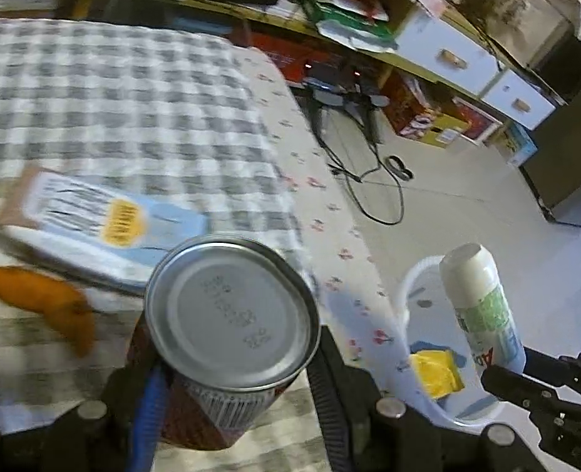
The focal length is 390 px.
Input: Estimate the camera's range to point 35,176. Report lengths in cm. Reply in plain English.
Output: Approximately 18.4 cm.
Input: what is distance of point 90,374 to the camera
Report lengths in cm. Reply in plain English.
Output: 18.0 cm, roughly.
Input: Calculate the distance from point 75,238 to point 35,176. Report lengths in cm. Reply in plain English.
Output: I get 4.7 cm.
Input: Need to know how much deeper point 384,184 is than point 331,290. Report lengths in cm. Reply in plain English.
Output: It's 66.6 cm deeper.
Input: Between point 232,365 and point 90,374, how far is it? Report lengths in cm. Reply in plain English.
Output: ~13.5 cm
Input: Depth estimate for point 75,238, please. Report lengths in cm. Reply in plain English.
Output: Somewhere near 18.3 cm.
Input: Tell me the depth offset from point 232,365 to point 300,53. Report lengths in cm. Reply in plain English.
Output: Something like 84.0 cm.
